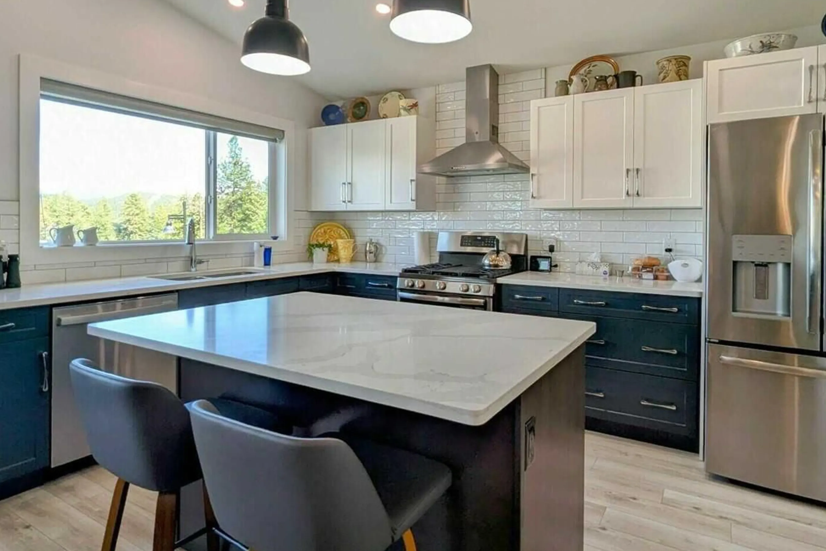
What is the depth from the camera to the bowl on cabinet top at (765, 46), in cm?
246.5
